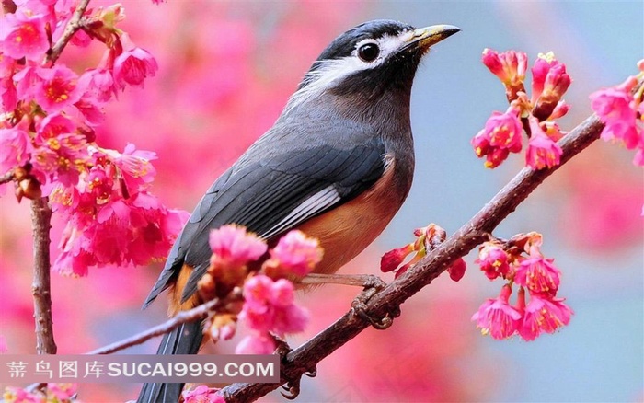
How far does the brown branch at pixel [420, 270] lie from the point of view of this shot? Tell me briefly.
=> Along the camera's viewing axis, the brown branch at pixel [420, 270] is 40.5 centimetres out.
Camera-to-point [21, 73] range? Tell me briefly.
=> The estimated depth of point [21, 73] from the camera is 38.0 centimetres.
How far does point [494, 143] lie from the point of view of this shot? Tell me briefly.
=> The camera sees point [494, 143] at a depth of 37.6 centimetres.
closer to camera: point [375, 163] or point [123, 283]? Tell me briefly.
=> Of point [123, 283] and point [375, 163], the one nearer the lens is point [375, 163].
